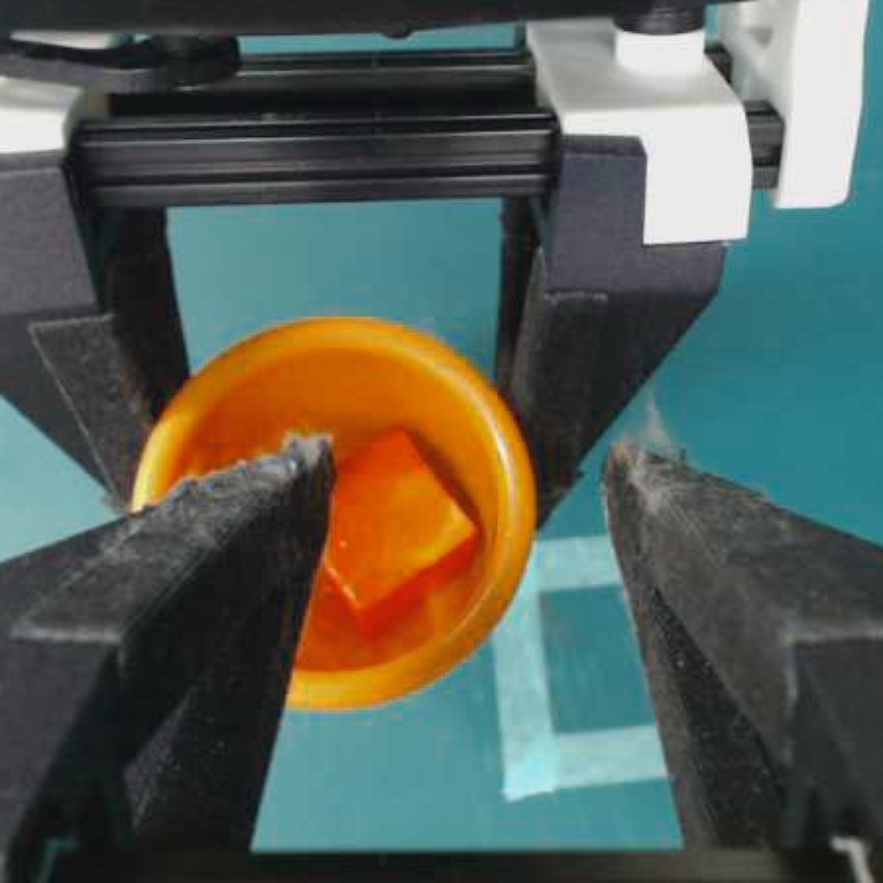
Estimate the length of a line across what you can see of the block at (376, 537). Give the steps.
Actual span ≈ 2.0 cm
Edge pixels: (327, 574), (444, 487)
Span in the image = √((444 - 327)² + (574 - 487)²) = 146 px
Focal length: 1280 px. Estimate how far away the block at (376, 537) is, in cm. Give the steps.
Depth = focal length × actual span / span in the image = 1280 × 2.0 / 146 = 17.5 cm
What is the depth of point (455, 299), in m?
0.312
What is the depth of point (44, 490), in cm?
29.5
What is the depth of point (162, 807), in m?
0.114
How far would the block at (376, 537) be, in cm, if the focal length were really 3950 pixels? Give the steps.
Depth = focal length × actual span / span in the image = 3950 × 2.0 / 146 = 54.1 cm
